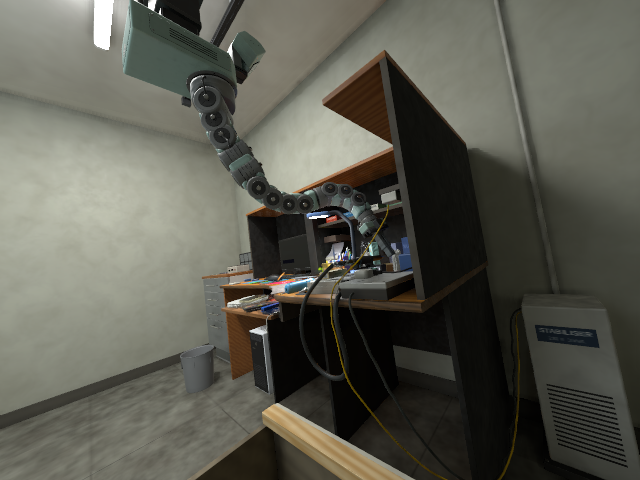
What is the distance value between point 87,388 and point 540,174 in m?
3.390

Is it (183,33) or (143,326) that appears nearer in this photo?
(183,33)

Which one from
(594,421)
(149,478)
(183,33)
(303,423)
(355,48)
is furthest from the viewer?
(355,48)

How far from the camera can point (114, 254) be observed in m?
2.118

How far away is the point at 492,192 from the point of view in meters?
1.146

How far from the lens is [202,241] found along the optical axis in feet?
8.802

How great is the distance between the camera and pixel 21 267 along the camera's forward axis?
1733mm

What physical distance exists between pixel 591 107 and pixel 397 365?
63.70 inches

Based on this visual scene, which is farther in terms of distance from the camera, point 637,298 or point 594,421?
point 637,298

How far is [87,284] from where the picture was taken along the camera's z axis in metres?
1.966

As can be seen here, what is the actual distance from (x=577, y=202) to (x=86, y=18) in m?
2.791

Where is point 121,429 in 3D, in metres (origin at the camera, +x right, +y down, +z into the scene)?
(-1.218, 1.163, 1.395)

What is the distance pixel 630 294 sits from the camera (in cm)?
86.7

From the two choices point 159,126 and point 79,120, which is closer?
point 79,120

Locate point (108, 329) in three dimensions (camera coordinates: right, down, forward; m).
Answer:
(-1.877, 0.794, 2.018)

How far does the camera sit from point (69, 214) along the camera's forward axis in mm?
1951

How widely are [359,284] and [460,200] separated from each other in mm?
612

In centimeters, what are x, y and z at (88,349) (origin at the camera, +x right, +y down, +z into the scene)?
(-195.0, 92.3, 191.6)

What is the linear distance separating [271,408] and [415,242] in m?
0.579

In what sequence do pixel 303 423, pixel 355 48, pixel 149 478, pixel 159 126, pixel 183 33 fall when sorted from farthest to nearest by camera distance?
pixel 159 126, pixel 355 48, pixel 149 478, pixel 183 33, pixel 303 423

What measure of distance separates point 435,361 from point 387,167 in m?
1.196

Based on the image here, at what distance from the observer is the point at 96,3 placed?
1.262m

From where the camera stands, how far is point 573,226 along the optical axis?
37.83 inches
